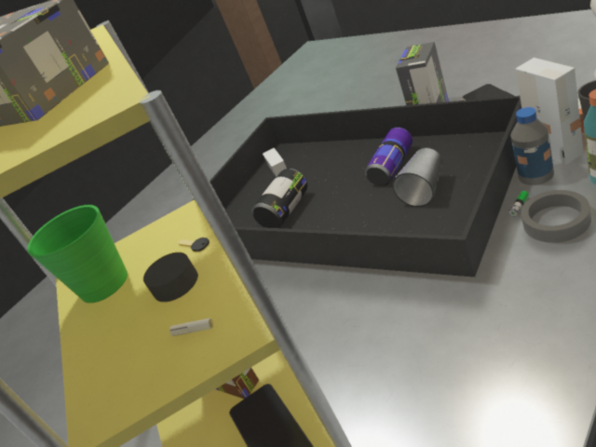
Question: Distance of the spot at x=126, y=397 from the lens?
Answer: 22.2 inches.

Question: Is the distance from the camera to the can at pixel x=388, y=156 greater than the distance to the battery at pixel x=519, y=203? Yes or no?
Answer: Yes.

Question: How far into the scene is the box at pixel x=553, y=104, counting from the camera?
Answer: 37.9 inches.

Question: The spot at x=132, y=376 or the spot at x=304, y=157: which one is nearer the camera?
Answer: The spot at x=132, y=376.

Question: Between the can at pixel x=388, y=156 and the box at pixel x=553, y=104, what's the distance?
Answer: 12.2 inches.

